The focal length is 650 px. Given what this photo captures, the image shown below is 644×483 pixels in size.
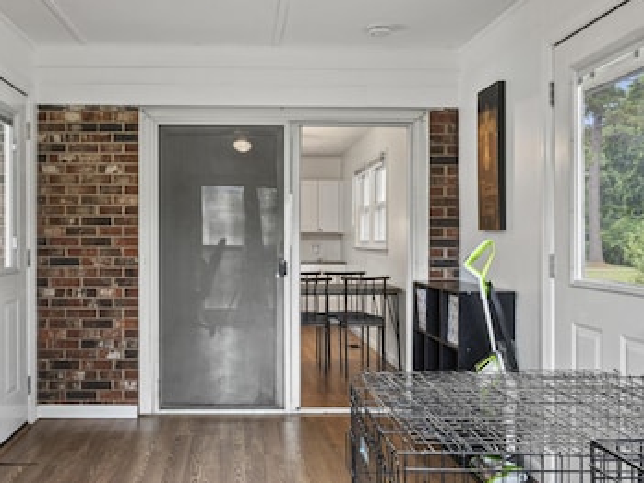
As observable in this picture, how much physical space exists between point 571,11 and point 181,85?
2.29 metres

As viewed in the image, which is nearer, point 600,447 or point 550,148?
point 600,447

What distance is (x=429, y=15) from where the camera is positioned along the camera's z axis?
360 centimetres

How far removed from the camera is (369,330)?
682 cm

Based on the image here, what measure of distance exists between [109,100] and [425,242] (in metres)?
2.24

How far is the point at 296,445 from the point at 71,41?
2.77 metres

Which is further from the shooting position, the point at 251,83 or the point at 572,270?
the point at 251,83

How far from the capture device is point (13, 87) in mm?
3600

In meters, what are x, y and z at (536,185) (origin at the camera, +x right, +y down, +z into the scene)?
(1.01, -0.27, 3.22)

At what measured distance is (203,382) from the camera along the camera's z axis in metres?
4.27

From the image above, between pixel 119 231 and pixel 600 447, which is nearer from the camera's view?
pixel 600 447

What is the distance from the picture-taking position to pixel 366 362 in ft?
20.3

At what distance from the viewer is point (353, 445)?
1.73 meters

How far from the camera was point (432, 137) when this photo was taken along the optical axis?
14.2 ft

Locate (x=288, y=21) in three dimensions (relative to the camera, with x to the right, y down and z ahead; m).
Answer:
(-0.19, -1.22, 3.61)

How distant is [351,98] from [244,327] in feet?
5.40

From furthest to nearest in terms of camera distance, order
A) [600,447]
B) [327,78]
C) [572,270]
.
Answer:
1. [327,78]
2. [572,270]
3. [600,447]

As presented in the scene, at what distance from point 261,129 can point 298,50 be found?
56 cm

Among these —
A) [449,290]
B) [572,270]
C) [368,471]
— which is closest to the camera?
[368,471]

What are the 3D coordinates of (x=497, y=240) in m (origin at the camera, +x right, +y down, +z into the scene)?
(0.96, 0.00, 3.70)

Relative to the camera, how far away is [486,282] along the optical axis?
3.29 meters

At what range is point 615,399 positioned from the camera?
1.68 metres

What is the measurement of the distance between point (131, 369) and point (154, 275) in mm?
625
